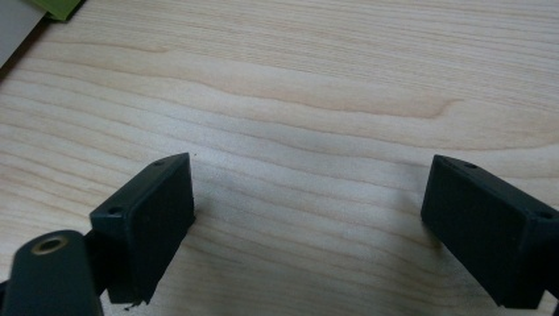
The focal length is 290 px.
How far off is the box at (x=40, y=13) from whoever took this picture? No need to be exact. Roughly 14cm.
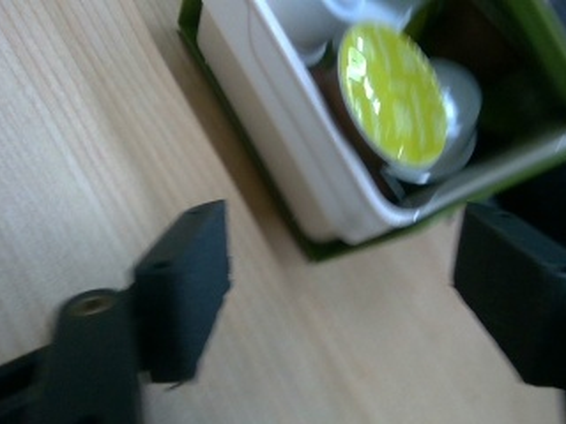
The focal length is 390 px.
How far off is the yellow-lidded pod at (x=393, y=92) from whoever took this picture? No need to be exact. Roughly 13cm.
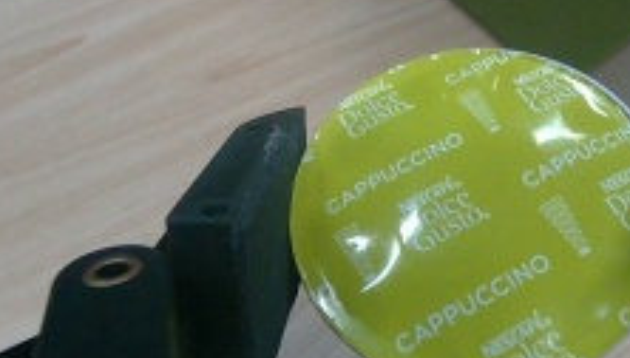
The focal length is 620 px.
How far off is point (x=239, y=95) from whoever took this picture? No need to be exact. Roughly 25cm.
